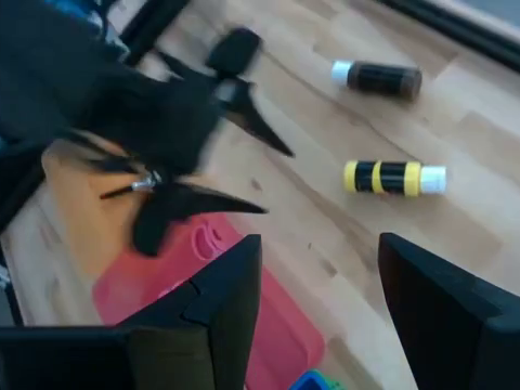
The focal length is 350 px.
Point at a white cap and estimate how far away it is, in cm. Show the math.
Location: (433, 173)
Endpoints: (432, 166), (432, 193)
Size in the image = 193 - 166 = 27 px
True size ≈ 2.6 cm
Depth = focal length · true size / size in the image = 350 · 2.6 / 27 = 33.7 cm
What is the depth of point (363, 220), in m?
0.381
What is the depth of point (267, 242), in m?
0.424
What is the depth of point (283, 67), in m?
0.485
